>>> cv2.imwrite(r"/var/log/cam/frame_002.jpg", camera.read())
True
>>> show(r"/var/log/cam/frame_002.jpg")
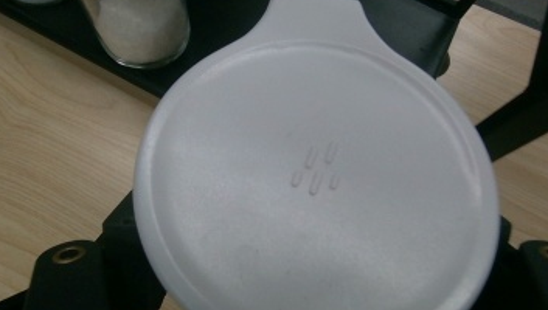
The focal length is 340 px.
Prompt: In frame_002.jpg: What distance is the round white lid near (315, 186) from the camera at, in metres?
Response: 0.069

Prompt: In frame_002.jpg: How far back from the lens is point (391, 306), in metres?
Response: 0.061

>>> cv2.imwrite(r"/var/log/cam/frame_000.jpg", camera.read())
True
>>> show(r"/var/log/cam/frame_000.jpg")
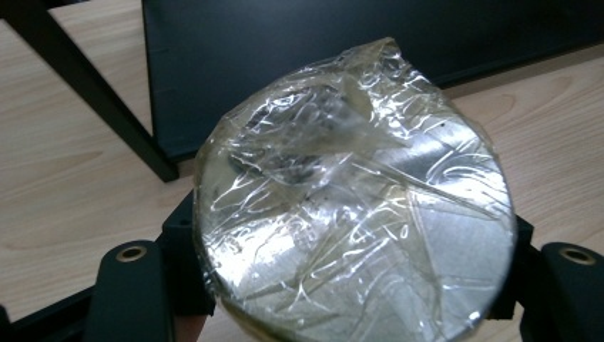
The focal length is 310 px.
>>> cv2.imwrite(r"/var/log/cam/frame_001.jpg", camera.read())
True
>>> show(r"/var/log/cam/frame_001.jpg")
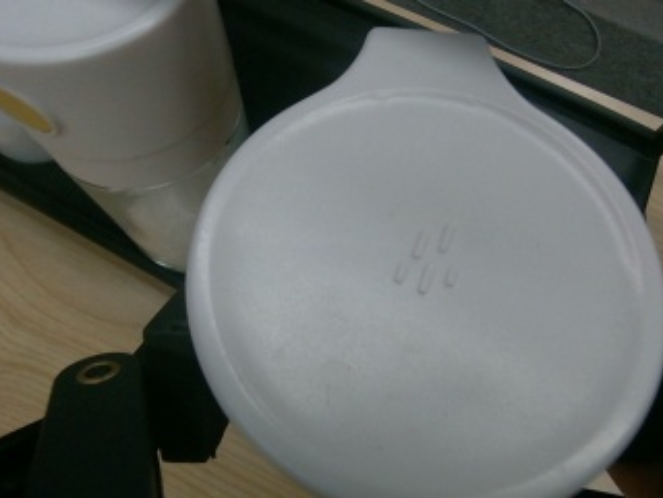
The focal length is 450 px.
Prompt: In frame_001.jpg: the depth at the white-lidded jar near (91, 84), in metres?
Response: 0.095

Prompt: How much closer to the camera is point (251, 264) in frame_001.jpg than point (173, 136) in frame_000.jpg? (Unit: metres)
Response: 0.131

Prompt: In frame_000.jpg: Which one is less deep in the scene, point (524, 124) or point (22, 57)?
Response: point (524, 124)

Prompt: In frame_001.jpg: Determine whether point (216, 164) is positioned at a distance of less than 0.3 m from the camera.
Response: yes

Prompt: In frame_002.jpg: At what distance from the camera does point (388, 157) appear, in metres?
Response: 0.073

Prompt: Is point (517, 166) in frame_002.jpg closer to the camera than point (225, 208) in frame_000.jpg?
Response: no

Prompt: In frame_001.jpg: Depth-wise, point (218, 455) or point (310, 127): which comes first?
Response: point (310, 127)

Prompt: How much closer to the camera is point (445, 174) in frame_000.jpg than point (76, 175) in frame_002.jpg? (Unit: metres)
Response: 0.127

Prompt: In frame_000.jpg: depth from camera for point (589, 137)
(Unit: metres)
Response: 0.205

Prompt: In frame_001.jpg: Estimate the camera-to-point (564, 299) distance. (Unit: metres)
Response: 0.067

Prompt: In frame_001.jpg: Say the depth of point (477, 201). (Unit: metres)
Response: 0.073

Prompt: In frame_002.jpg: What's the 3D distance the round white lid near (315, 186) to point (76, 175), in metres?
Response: 0.187

